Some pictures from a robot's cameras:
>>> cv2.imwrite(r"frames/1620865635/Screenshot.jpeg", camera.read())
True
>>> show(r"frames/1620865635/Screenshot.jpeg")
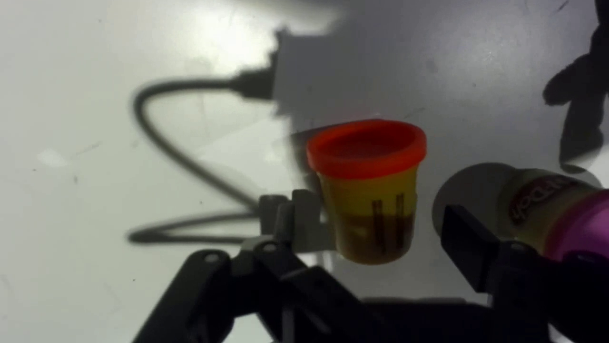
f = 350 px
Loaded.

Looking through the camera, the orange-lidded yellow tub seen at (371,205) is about 14.4 centimeters away.
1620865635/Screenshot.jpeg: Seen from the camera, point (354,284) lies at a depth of 20.6 centimeters.
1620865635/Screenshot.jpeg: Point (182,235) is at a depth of 19.4 centimeters.
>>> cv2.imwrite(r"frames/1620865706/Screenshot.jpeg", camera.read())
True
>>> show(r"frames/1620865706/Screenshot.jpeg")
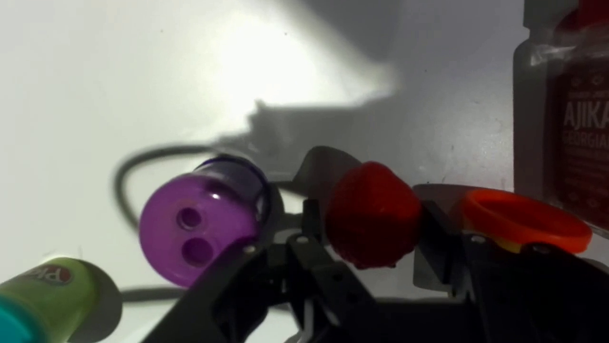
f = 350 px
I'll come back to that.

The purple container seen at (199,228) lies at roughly 12.6 centimeters from the camera.
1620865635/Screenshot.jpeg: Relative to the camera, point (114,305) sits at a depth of 20.7 centimeters.
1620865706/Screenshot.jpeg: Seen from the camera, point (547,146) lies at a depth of 17.8 centimeters.
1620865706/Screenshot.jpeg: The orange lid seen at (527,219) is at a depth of 15.5 centimeters.
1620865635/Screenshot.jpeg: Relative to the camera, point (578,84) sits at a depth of 17.2 centimeters.
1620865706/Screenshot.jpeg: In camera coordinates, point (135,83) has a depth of 17.4 centimeters.
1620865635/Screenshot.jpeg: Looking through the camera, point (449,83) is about 17.1 centimeters away.
